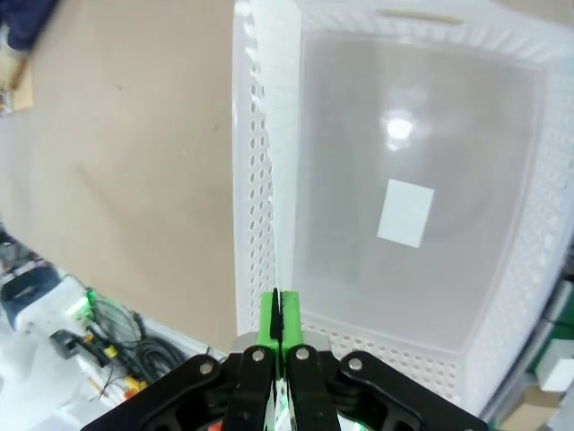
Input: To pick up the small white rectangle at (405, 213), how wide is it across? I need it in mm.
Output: About 36 millimetres across.
